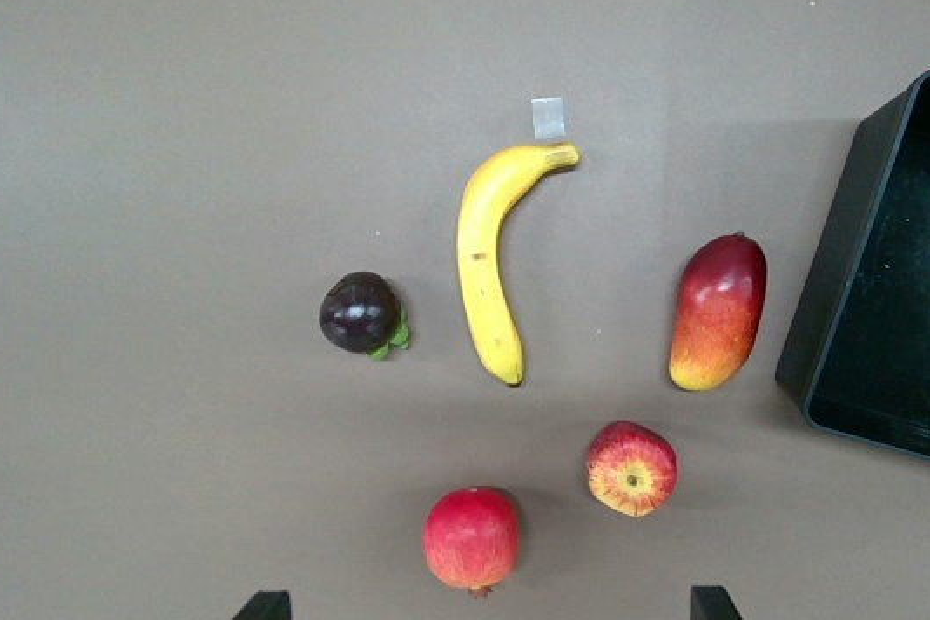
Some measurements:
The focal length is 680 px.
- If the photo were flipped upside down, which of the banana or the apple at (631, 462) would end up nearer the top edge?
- The apple
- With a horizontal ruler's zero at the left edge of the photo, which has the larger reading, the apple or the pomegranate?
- The apple
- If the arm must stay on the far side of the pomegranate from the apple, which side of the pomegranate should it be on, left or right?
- Left
